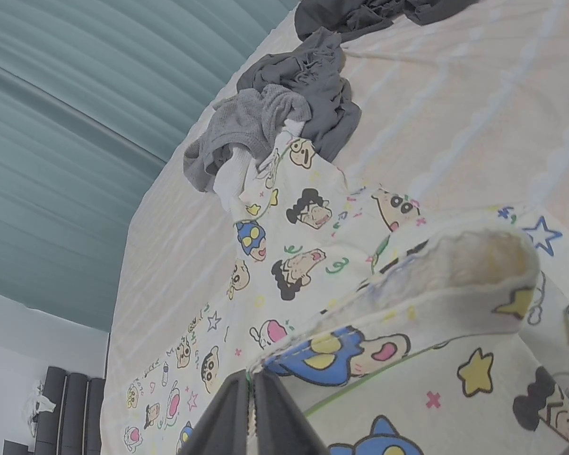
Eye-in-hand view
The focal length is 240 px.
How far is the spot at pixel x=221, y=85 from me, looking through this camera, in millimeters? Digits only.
1244

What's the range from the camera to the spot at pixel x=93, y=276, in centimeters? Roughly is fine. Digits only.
148

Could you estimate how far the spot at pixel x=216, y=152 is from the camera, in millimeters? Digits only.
347

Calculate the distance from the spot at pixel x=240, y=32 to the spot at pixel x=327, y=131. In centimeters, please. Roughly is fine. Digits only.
131

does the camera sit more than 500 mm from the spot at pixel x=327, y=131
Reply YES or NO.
NO.

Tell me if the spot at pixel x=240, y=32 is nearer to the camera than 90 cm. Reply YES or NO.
NO.

